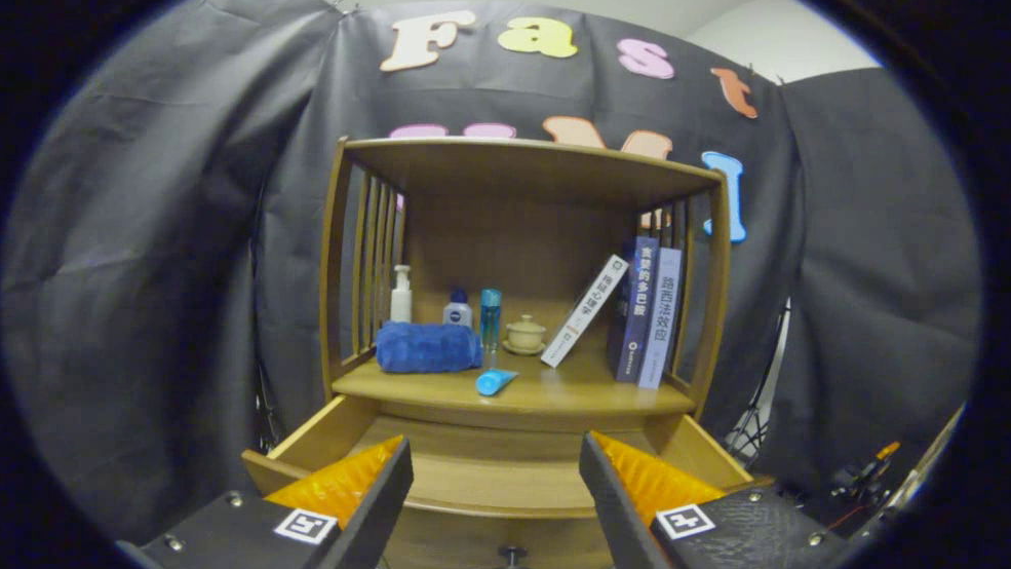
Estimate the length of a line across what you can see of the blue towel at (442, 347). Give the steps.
True span ~ 17.1 cm
Edge pixels: (376, 347), (480, 347)
Span in pixels = 480 - 376 = 104 px
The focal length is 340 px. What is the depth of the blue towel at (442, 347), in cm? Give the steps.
Distance from the camera = focal length * true span / span in pixels = 340 * 17.1 / 104 = 55.9 cm
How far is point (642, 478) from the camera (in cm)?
10.0
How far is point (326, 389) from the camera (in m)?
0.416
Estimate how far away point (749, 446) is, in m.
1.159
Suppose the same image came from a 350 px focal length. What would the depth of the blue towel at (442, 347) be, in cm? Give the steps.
Distance from the camera = focal length * true span / span in pixels = 350 * 17.1 / 104 = 57.5 cm
